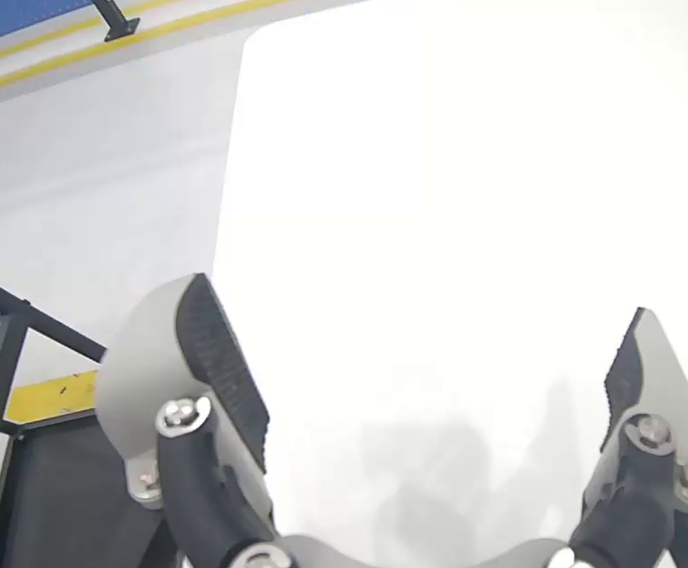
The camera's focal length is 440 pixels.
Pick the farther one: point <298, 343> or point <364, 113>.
point <364, 113>

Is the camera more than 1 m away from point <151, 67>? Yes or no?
yes

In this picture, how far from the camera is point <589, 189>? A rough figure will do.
roughly 0.22 m

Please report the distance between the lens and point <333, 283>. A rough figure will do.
roughly 0.24 m

